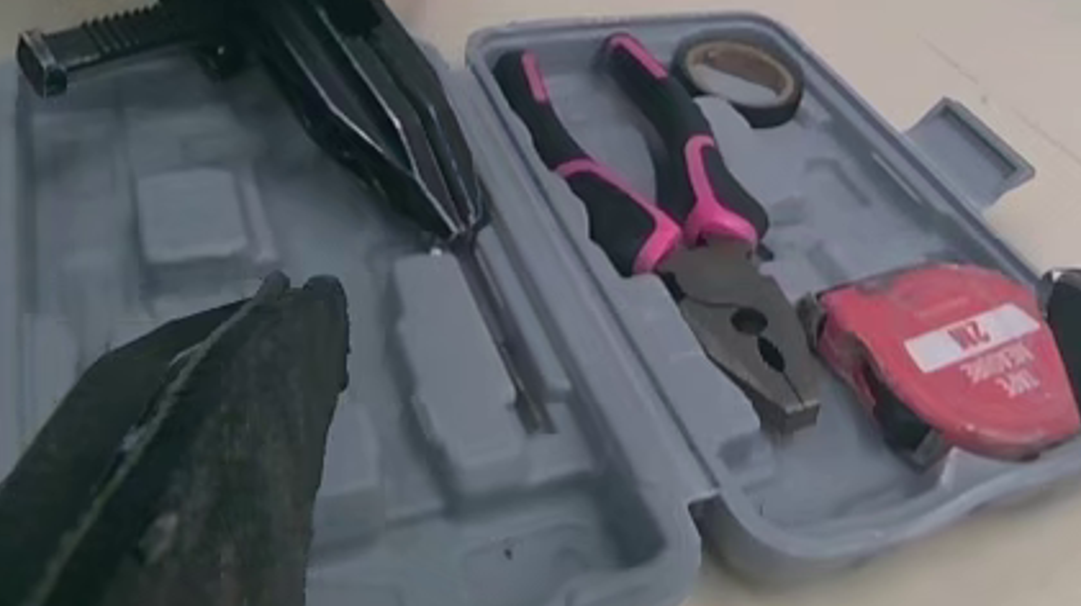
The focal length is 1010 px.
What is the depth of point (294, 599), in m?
0.080
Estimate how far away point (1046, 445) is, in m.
0.230
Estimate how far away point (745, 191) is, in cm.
27.8
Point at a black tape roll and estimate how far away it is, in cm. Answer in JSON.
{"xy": [743, 70], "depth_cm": 34.8}
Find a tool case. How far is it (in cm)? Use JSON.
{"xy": [491, 555], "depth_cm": 18.8}
